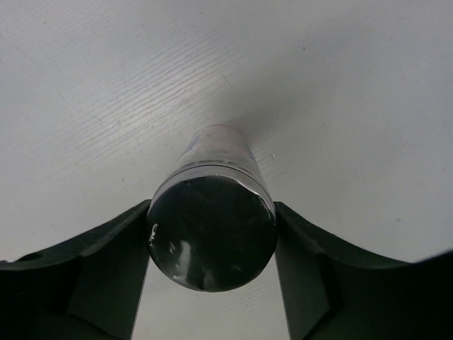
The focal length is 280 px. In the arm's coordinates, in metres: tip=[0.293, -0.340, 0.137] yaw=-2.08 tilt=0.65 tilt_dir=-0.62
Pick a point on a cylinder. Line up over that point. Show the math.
Cylinder: at (211, 216)
Spot straight below the gripper: (213, 206)
Error right in the image ~ -0.002 m
Error up in the image ~ 0.010 m (measured parallel to the ground, though from here the point appears below the landing spot)
Image right, in the arm's axes = (cos(yaw), sin(yaw)) = (cos(-2.08), sin(-2.08)) = (-0.487, -0.873)
Image up, in the arm's axes = (-sin(yaw), cos(yaw)) = (0.873, -0.487)
Move = error right * image right + error up * image up = -0.002 * (-0.487, -0.873) + 0.010 * (0.873, -0.487) = (0.010, -0.003) m
New position = tip + move = (0.293, -0.340) + (0.010, -0.003) = (0.303, -0.343) m
Distance to move = sqrt(0.010**2 + (-0.003)**2) = 0.010 m
Lined up before moving (within 0.02 m)? 0.010 < 0.02, so yes
